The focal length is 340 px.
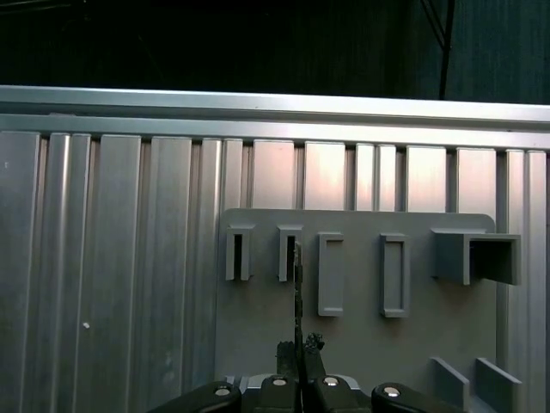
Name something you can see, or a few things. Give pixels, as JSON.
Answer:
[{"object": "slotted grey block", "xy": [290, 253]}, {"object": "ram", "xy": [298, 293]}]

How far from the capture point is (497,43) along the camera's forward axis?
1125 mm

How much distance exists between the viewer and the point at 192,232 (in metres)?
0.259

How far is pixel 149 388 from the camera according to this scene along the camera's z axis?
0.254 metres

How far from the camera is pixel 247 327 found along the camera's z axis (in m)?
0.251

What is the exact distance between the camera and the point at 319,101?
263mm

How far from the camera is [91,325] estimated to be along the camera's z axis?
0.837ft

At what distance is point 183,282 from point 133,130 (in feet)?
0.403

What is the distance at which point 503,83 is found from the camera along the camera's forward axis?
3.666ft

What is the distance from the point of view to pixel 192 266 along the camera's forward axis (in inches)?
10.13

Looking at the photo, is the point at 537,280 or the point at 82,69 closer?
the point at 537,280

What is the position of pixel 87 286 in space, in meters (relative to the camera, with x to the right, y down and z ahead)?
(-0.141, 0.057, 0.256)

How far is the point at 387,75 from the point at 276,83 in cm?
36.1

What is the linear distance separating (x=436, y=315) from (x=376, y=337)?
0.048 meters

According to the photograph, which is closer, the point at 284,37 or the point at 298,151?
the point at 298,151

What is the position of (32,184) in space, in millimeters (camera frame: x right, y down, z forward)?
(-185, -20, 258)

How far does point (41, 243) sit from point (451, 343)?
318mm

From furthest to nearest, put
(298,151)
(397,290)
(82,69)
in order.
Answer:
(82,69) > (298,151) > (397,290)
